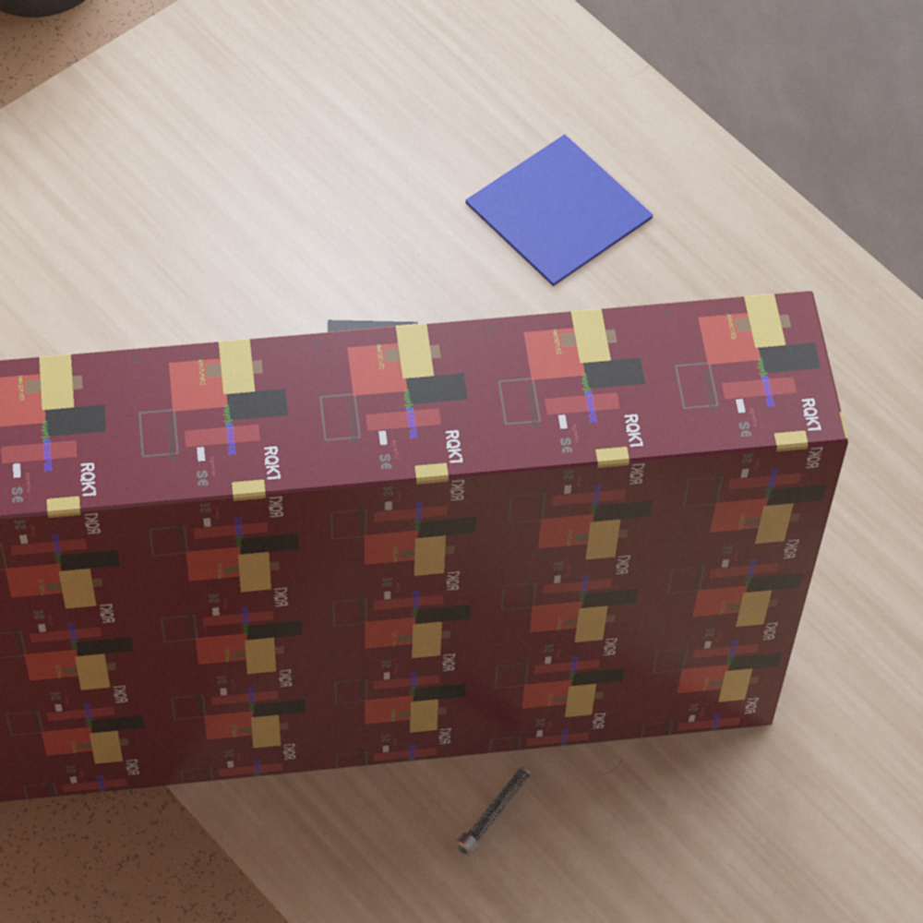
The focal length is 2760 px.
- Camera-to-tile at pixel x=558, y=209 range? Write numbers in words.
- One thousand ninety-seven millimetres.
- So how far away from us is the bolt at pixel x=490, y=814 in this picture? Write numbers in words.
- Nine hundred fifty-three millimetres.
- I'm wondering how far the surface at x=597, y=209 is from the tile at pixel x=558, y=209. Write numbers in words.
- Fifteen millimetres.
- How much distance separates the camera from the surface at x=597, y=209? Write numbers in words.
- One thousand ninety-eight millimetres.
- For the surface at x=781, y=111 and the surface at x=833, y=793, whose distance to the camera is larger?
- The surface at x=781, y=111.
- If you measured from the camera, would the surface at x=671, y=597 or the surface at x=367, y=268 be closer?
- The surface at x=671, y=597.
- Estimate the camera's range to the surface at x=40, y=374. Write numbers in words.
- Eight hundred twenty-seven millimetres.
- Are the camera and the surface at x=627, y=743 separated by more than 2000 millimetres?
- No.
